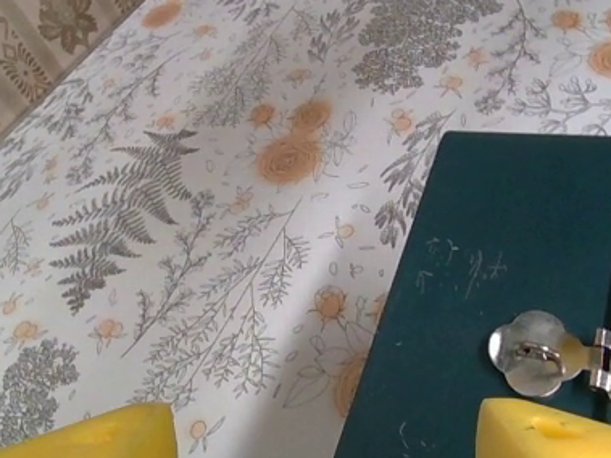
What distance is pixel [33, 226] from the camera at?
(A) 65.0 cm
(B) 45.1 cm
B
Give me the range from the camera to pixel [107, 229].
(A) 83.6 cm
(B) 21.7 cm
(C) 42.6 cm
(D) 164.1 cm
C
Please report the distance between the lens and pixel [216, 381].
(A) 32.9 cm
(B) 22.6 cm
A
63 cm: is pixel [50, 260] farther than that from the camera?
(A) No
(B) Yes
A
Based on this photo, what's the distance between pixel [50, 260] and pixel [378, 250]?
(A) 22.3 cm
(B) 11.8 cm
A
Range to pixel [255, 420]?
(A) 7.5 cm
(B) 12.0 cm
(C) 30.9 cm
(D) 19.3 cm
C
